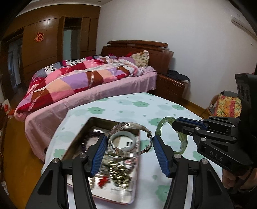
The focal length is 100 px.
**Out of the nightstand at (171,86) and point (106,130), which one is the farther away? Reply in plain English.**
Of the nightstand at (171,86) and point (106,130), the one with the larger depth is the nightstand at (171,86).

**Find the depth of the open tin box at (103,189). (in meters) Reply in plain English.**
The range from the camera to the open tin box at (103,189) is 0.15 m.

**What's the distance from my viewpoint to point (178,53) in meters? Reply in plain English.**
Along the camera's viewing axis, point (178,53) is 1.47 m out.

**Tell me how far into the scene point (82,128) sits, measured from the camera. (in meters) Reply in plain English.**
In camera coordinates, point (82,128) has a depth of 0.23 m.

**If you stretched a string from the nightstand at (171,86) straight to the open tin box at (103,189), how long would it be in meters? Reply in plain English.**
The Euclidean distance from the nightstand at (171,86) to the open tin box at (103,189) measures 1.63 m.

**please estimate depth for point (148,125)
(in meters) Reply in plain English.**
The z-distance from the camera to point (148,125) is 0.33 m.

